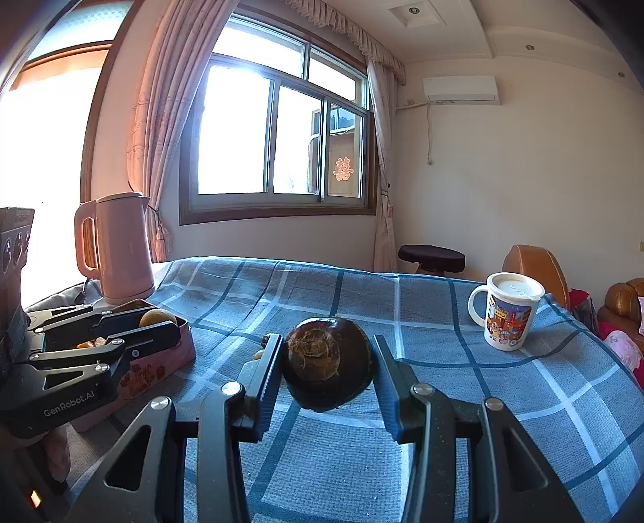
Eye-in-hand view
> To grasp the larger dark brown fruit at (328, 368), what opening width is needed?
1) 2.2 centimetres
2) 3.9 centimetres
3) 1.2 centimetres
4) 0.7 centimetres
2)
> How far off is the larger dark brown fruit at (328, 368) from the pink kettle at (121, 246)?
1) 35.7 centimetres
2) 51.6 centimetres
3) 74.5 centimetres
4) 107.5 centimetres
2)
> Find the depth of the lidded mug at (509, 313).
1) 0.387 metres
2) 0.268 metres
2)
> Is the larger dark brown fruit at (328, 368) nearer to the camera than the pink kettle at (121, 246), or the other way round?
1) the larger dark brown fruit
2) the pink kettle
1)
